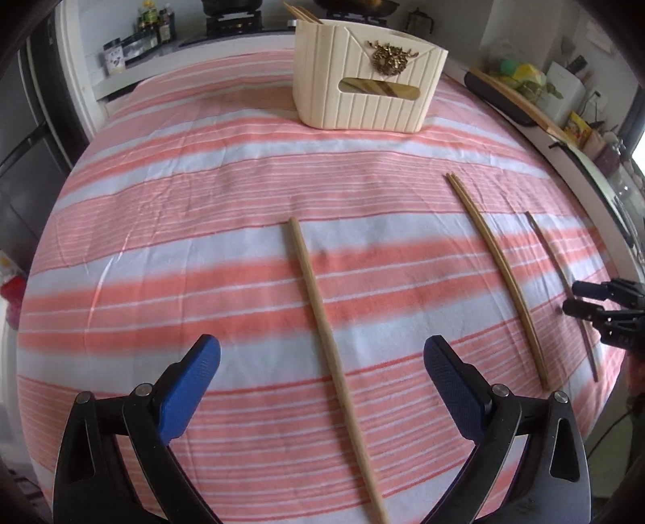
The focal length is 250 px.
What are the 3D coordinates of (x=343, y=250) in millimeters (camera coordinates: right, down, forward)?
(16, -12, 172)

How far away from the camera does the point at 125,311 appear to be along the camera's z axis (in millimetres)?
131

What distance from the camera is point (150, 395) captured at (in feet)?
0.200

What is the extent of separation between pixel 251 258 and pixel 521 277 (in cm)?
23.5

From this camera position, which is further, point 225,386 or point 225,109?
point 225,109

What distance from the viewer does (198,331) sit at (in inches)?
5.26

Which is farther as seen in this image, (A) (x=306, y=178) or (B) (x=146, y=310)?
(A) (x=306, y=178)

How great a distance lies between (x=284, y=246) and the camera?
0.169 metres

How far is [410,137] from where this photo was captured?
0.263 metres

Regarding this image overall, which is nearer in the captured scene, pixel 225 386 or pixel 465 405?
pixel 465 405

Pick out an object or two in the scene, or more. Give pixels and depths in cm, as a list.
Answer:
- pink-and-white striped table [182, 226]: 16.9 cm
- cream ribbed holder [363, 93]: 21.5 cm
- long pale wooden chopstick [323, 319]: 14.6 cm

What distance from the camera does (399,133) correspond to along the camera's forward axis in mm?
264

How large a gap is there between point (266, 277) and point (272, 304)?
19 mm

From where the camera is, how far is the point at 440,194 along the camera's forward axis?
0.214 metres

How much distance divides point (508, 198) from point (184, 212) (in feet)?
1.144

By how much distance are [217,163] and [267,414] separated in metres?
0.210

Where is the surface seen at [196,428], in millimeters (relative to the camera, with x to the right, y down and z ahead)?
(-69, 90, 104)

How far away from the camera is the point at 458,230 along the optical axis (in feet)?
0.635
